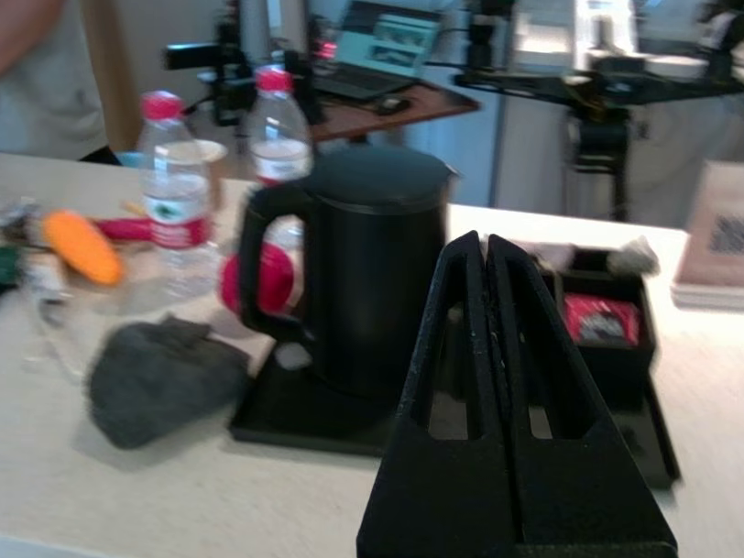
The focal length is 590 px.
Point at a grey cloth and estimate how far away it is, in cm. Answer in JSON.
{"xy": [169, 376], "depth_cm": 46.5}
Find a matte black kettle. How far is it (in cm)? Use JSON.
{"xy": [368, 202], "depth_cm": 43.2}
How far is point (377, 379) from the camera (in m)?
0.508
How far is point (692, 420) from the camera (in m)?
0.513
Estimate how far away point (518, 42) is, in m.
1.796
